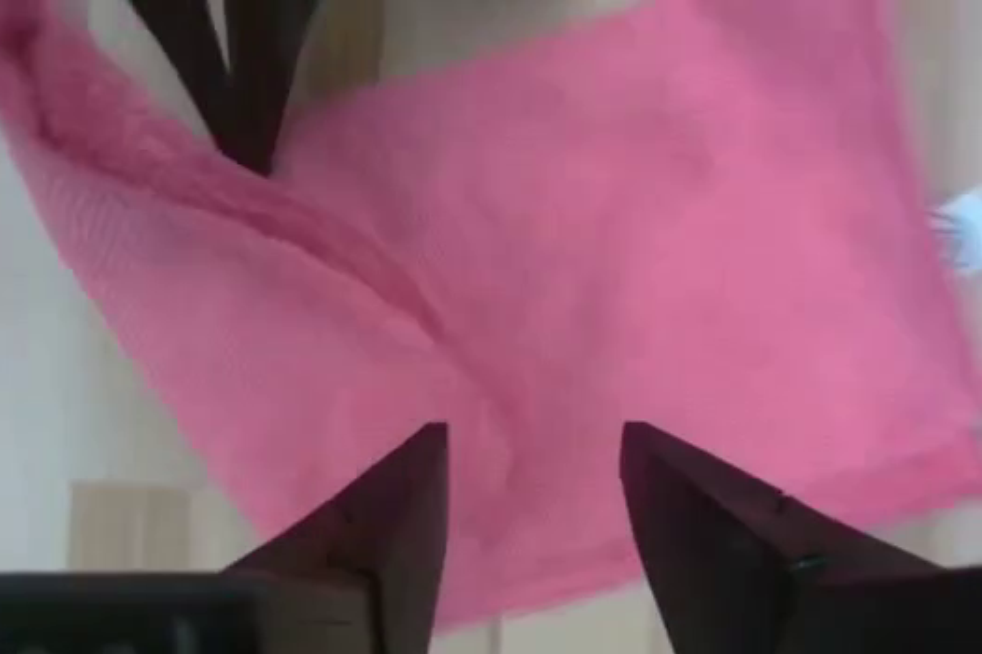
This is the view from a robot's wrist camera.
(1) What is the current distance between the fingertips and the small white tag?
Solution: 15.4 cm
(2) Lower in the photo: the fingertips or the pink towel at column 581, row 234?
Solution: The fingertips
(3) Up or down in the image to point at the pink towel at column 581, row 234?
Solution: Up
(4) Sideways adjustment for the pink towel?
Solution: 1.9 cm right
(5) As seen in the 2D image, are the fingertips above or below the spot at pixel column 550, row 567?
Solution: Above
